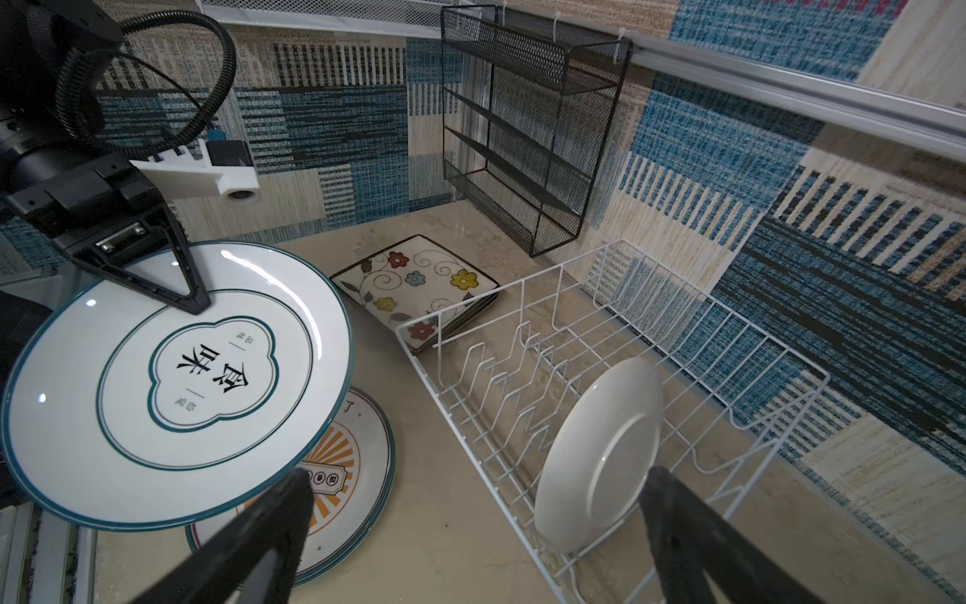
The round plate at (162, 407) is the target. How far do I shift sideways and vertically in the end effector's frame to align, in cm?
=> 22.6 centimetres left, 8.5 centimetres down.
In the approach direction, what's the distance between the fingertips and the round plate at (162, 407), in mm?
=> 119 millimetres.
